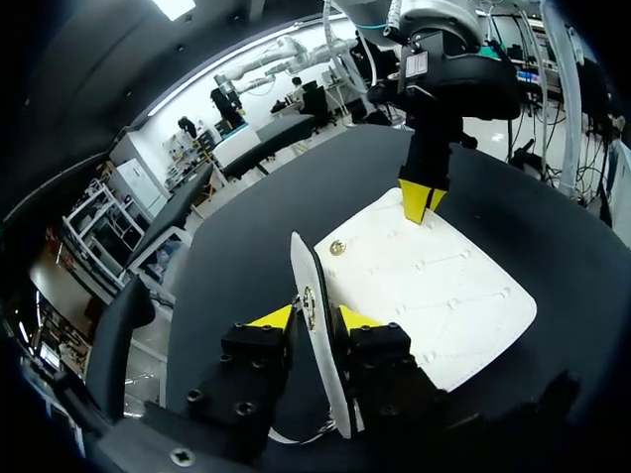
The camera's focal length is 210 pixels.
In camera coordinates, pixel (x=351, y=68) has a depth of 1.564m.
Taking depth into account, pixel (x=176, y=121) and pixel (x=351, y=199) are 6.018m apart.
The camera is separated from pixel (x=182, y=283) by 0.439m.
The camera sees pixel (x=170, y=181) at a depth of 4.392m.
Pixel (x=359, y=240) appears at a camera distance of 0.209m.
